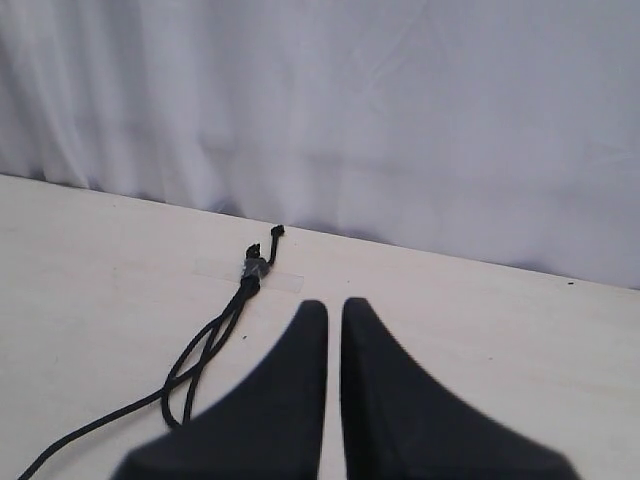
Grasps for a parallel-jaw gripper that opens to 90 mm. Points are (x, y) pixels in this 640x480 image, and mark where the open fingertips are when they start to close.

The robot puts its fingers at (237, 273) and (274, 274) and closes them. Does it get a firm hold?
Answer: Yes

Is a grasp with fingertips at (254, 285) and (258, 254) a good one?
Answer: No

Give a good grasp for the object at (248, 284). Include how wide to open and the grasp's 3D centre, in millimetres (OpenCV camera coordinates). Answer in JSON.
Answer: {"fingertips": [[235, 273], [276, 275]], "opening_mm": 50, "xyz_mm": [-79, 69, 615]}

